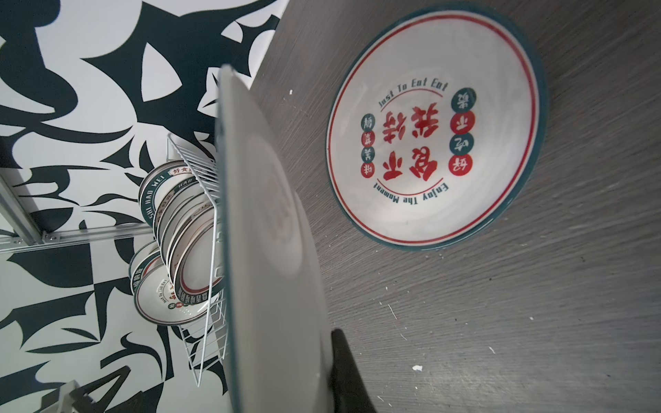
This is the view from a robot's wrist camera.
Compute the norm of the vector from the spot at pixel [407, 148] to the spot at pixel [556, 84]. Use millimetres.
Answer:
104 mm
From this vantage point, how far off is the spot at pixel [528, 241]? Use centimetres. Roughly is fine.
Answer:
18 cm
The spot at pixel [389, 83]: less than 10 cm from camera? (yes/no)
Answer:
no
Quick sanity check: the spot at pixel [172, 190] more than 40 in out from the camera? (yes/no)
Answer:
no
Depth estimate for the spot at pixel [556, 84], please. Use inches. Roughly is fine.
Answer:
6 in
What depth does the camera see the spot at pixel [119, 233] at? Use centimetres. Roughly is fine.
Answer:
77 cm
